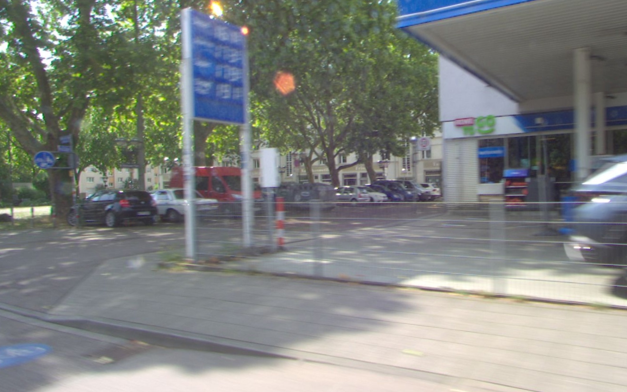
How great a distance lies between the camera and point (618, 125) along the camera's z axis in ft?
51.8

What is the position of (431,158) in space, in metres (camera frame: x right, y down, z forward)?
(16.70, -5.03, 64.17)

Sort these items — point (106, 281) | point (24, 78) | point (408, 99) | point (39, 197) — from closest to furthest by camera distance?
1. point (106, 281)
2. point (24, 78)
3. point (408, 99)
4. point (39, 197)

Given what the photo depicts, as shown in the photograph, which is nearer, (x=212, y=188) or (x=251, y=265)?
(x=251, y=265)

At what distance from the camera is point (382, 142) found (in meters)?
36.6

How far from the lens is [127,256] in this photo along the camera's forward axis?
10278mm

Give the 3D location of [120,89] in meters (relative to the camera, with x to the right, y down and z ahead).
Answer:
(-9.74, -5.25, 25.23)

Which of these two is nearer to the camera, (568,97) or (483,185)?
(568,97)

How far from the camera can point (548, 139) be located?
18.2 meters

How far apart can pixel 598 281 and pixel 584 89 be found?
6.39 meters

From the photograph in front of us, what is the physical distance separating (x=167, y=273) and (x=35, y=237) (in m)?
10.5

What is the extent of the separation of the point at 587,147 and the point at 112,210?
16358 mm

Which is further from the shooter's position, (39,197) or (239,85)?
(39,197)

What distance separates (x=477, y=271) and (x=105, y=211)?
58.3 ft

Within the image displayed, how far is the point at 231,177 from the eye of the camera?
2453cm

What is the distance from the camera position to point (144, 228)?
17.6 m

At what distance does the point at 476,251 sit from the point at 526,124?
10879 millimetres

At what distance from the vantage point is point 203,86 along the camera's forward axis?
342 inches

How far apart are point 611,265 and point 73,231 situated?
1669 cm

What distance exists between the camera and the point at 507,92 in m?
15.3

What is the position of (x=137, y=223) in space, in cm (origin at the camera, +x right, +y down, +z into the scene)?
(-710, 109, 2013)

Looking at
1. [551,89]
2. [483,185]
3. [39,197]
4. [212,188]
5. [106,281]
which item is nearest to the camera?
[106,281]

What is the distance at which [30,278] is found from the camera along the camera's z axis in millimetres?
8777
